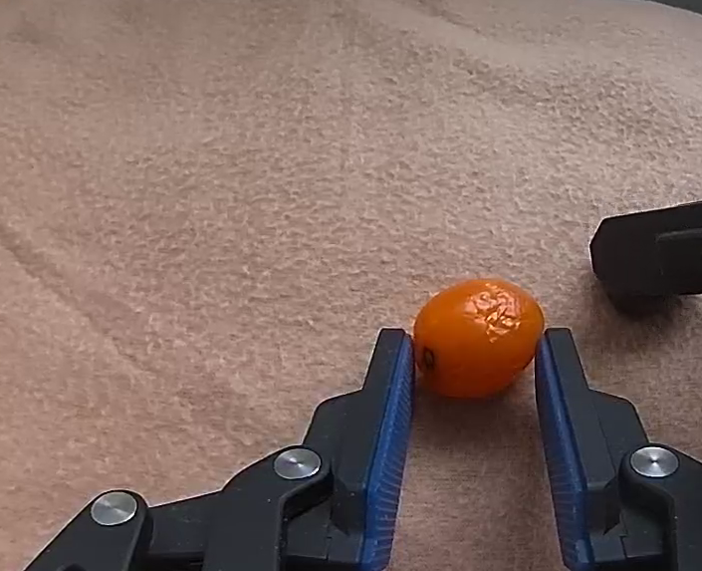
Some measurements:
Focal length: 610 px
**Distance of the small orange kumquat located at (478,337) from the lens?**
about 11.7 cm

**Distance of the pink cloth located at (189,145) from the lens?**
about 16.2 cm

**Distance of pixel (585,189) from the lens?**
about 15.9 cm

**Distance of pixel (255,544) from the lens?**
about 7.1 cm

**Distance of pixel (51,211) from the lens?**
about 15.0 cm

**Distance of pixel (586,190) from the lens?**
about 15.9 cm

